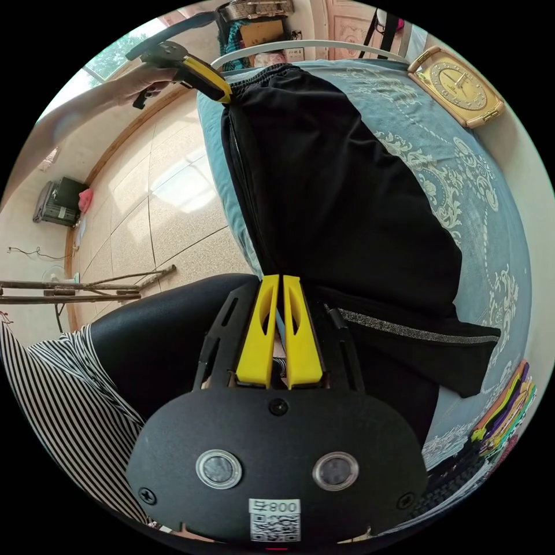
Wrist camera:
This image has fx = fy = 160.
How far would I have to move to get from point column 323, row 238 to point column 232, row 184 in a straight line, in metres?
approximately 0.20 metres
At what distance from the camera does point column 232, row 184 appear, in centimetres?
approximately 27 centimetres
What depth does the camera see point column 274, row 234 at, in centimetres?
approximately 26 centimetres
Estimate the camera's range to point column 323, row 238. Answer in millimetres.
approximately 254 millimetres
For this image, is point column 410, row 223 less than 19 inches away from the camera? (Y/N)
Y
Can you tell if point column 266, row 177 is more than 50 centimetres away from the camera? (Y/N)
N
